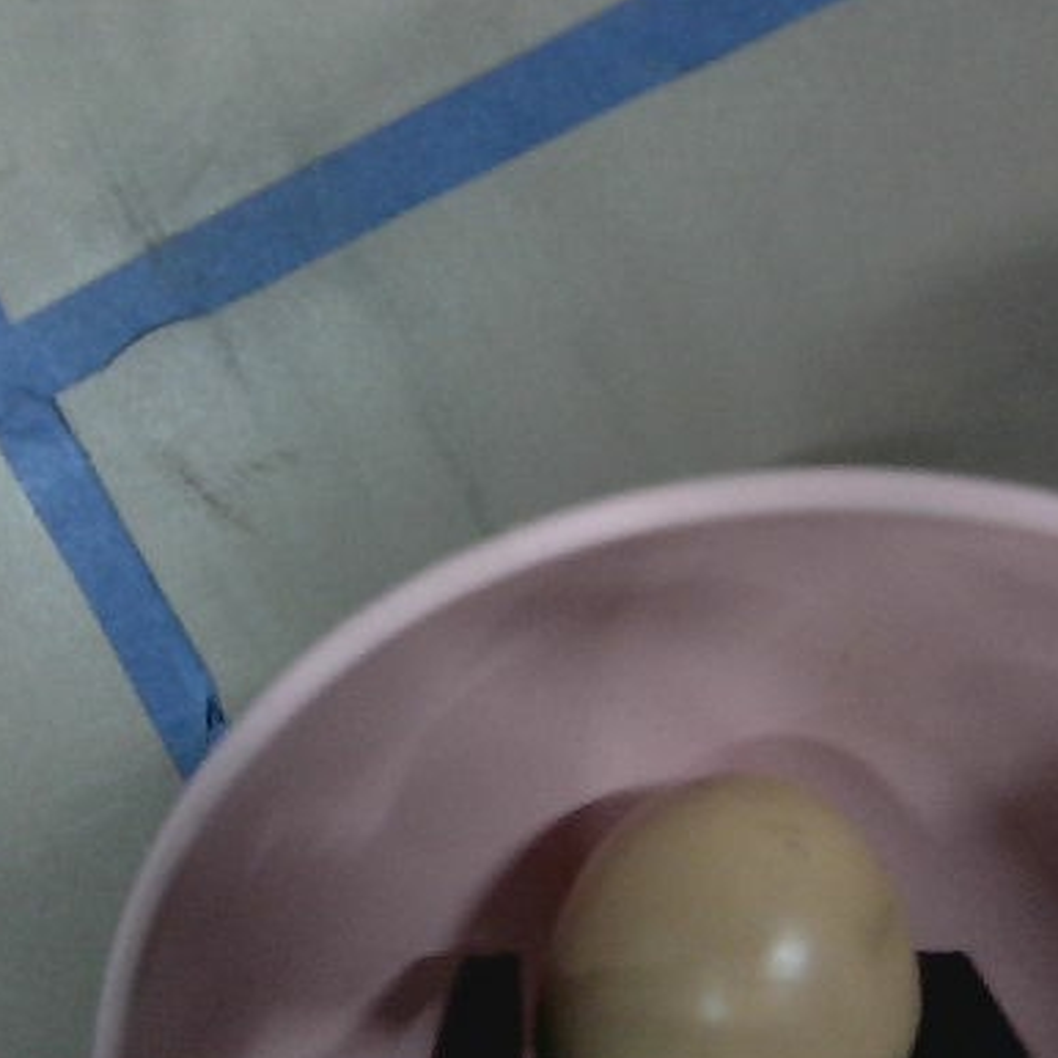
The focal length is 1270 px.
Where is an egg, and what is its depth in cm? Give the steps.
Location: (726, 1012)
Opposite edges: (539, 1000), (919, 1000)
Size in the image = 919 - 539 = 380 px
Real size ~ 4.2 cm
Depth = focal length * real size / size in the image = 1270 * 4.2 / 380 = 14.0 cm
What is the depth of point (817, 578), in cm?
14.1
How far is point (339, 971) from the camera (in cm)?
15.3
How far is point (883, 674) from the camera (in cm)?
14.9
